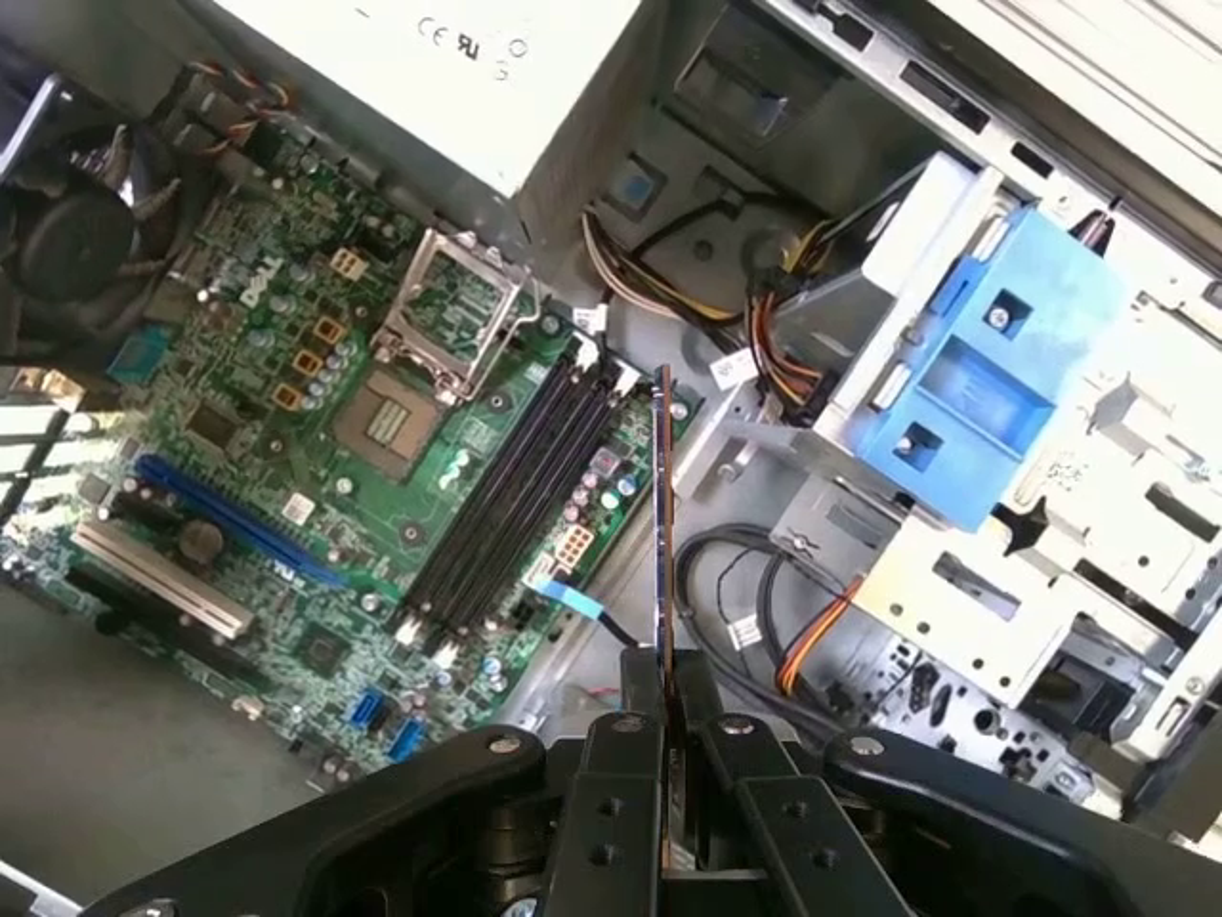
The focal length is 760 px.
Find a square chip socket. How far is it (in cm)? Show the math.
Pixel: (388, 421)
Opposite edges: (351, 398), (423, 446)
Size in pixels = sqrt((423 - 351)^2 + (446 - 398)^2) = 87 px
Real size ≈ 4.0 cm
Depth = focal length * real size / size in pixels = 760 * 4.0 / 87 = 34.9 cm
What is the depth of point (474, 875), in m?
0.105
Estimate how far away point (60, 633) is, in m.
0.345
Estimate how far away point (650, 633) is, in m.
0.383
